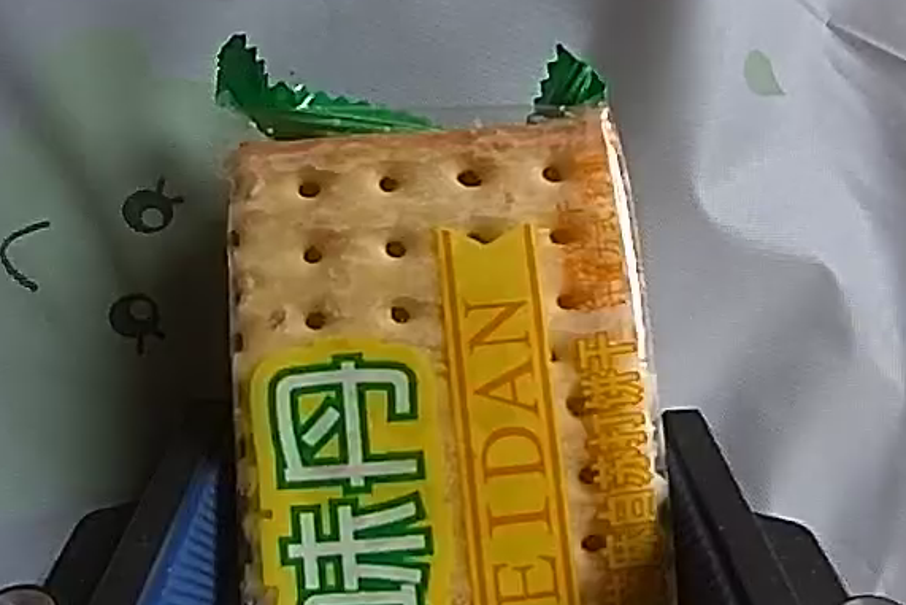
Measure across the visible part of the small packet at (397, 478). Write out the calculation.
Real size ~ 4.8 cm
Edge pixels: (240, 483), (661, 472)
Size in pixels = sqrt((661 - 240)**2 + (483 - 472)**2) = 421 px
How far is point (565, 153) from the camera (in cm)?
12.2
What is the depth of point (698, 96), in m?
0.146
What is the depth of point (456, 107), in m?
0.141
